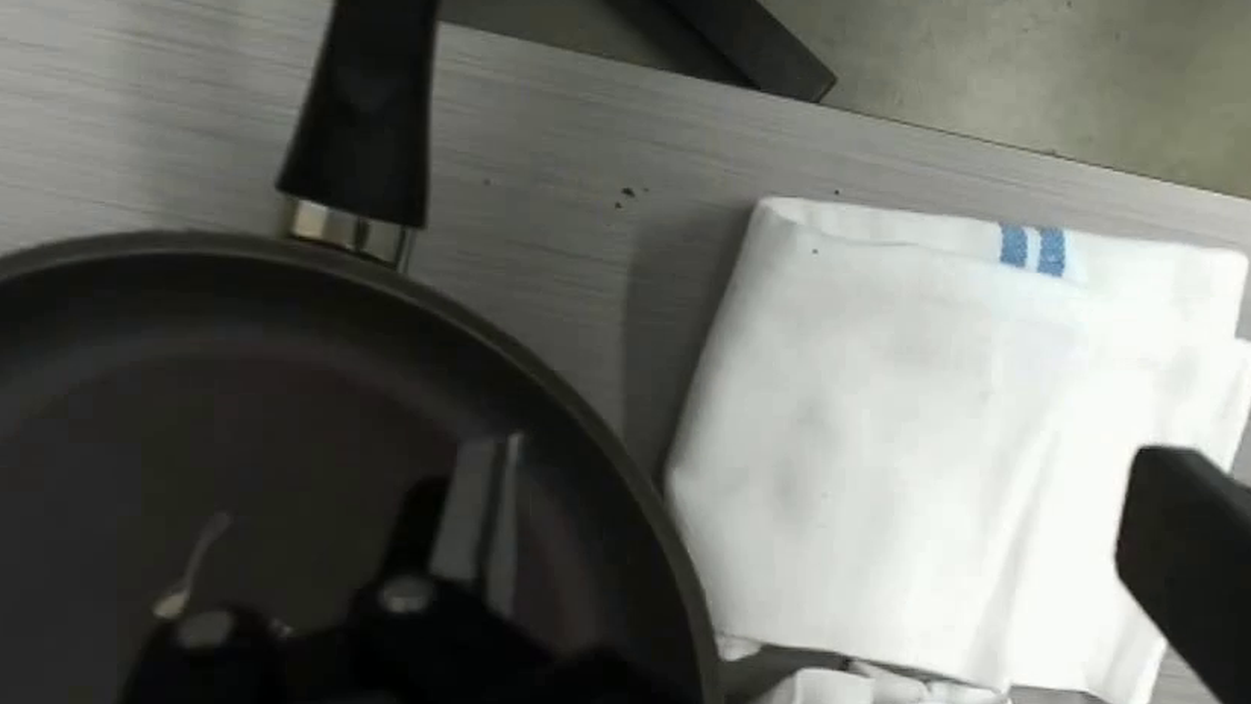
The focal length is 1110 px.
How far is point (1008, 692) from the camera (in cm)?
41.1
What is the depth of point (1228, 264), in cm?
39.4
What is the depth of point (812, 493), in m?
0.383
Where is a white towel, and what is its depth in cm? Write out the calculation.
Location: (949, 363)
Endpoints: (922, 670), (995, 223)
Size in the image = √((995 - 922)² + (670 - 223)²) = 453 px
Real size ≈ 15.8 cm
Distance from the camera = focal length × real size / size in the image = 1110 × 15.8 / 453 = 38.7 cm
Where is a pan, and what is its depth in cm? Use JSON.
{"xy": [134, 421], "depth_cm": 36.8}
